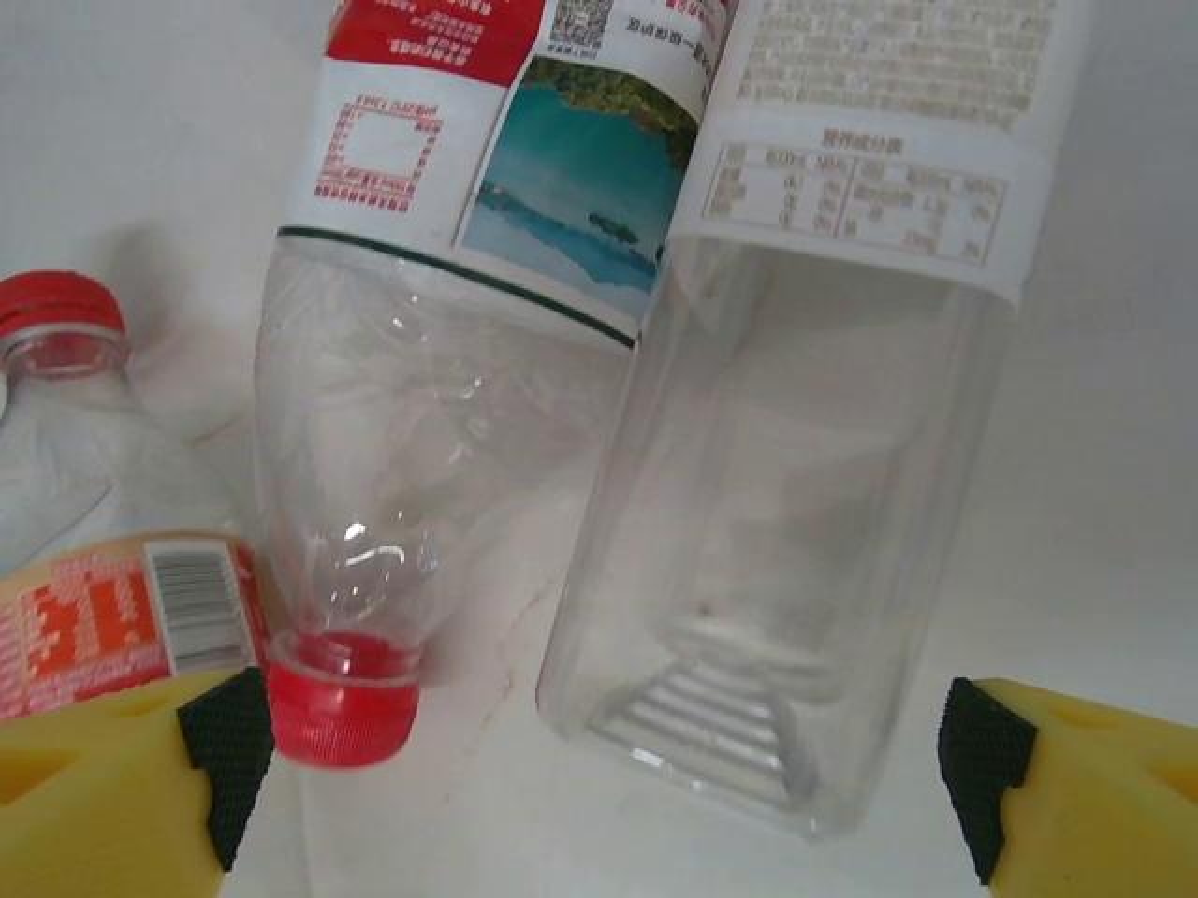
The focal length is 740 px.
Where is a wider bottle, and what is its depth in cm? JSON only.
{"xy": [463, 270], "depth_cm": 12.9}
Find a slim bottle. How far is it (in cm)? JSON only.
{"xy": [762, 543], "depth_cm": 15.5}
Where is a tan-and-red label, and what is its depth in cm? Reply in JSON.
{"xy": [115, 616], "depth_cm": 14.5}
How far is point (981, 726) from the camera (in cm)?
8.6
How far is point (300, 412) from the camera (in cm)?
15.3
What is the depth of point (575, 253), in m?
0.136
